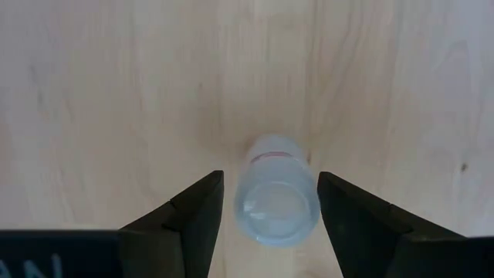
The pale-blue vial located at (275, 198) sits 9.7 cm from the camera.
